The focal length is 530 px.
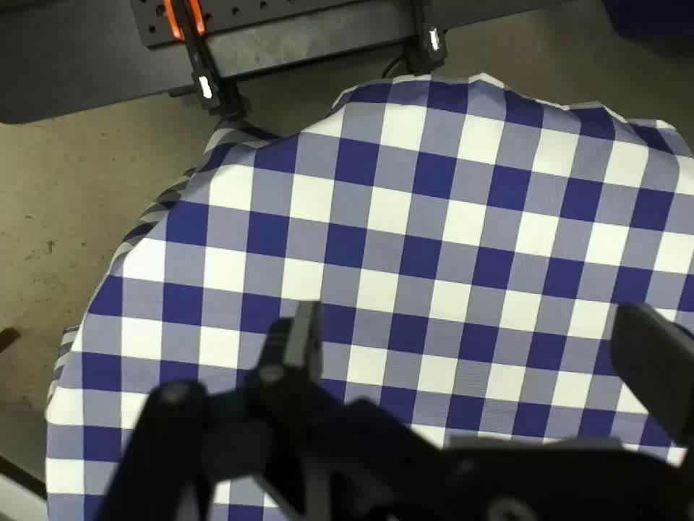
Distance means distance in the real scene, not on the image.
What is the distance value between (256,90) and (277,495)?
1.300 meters

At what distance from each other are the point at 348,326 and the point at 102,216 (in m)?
1.072

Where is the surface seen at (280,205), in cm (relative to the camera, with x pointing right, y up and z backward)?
(-6.8, 5.6, -54.3)

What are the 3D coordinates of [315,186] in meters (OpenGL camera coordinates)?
(-0.032, 0.075, -0.540)

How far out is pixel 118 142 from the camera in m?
1.366

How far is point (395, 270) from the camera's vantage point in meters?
0.565

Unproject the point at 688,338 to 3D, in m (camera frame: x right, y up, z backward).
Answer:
(0.085, -0.019, -0.129)

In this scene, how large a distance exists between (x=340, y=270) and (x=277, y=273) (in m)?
0.066

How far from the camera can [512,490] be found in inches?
3.08

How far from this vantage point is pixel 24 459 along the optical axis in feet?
5.218

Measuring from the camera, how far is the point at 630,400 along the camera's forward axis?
2.006 feet

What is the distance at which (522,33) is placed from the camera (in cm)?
128.8

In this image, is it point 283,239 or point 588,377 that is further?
point 588,377

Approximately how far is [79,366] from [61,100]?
280mm

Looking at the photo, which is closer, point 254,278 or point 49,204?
point 254,278

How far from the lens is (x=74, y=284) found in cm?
145.7

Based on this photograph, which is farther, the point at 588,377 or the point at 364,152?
the point at 588,377

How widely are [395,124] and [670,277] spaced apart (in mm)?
349

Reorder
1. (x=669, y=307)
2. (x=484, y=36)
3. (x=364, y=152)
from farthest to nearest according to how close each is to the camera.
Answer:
(x=484, y=36), (x=669, y=307), (x=364, y=152)

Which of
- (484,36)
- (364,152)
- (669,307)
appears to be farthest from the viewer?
(484,36)

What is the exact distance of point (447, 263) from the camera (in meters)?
0.564

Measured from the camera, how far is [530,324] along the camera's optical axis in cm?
58.1

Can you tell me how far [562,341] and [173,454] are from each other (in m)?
0.569
